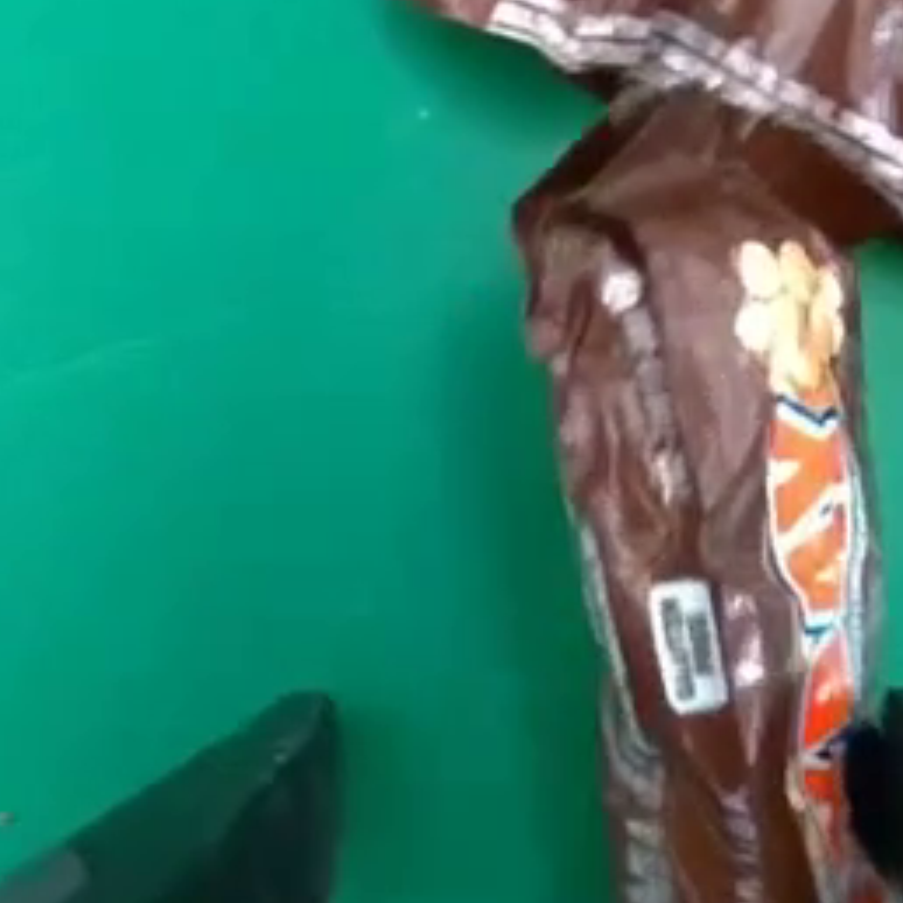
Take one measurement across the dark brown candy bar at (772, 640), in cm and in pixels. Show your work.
Physical span: about 2.3 cm
Endpoints: (612, 658), (880, 629)
Span in pixels = sqrt((880 - 612)^2 + (658 - 629)^2) = 270 px
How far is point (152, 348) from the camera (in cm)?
10.6
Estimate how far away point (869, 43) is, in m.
0.097
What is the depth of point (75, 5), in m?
0.104
